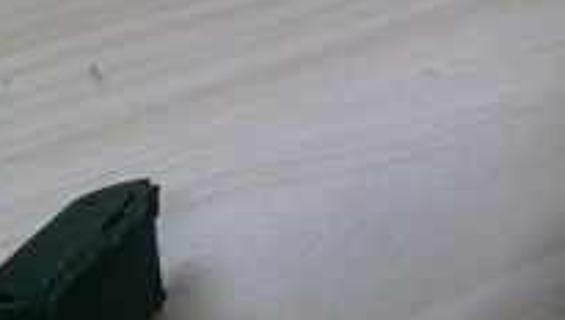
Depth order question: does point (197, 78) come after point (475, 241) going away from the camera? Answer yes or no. yes
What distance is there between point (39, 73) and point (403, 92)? About 3.0 inches.
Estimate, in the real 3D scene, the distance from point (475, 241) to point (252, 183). approx 1.7 inches
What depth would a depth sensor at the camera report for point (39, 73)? It's 5.2 inches away.
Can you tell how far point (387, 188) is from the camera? It's about 4.4 inches away.
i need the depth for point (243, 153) Roughly 4.7 inches from the viewpoint.
